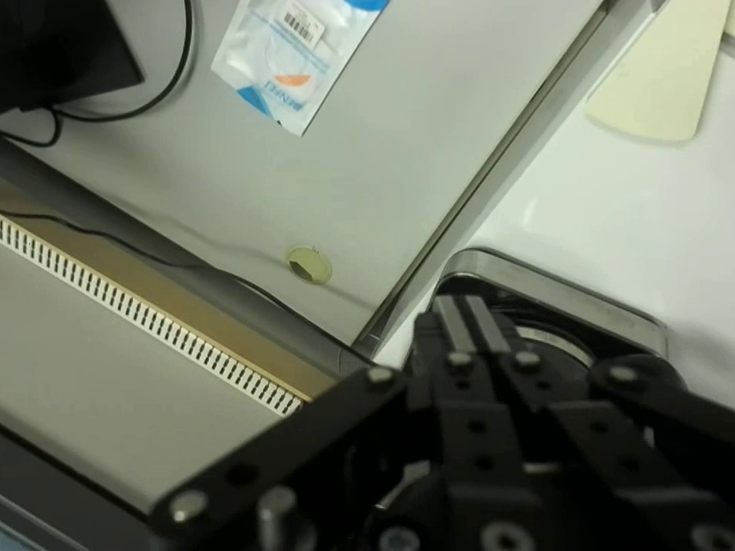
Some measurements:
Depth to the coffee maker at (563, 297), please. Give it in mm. 486 millimetres.
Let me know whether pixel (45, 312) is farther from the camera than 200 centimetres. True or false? False.
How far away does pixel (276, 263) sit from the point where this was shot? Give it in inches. 34.4 inches.
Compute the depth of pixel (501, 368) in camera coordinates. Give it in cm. 13.1 centimetres.
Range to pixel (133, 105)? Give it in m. 0.809 metres.
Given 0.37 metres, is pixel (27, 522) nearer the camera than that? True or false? False.
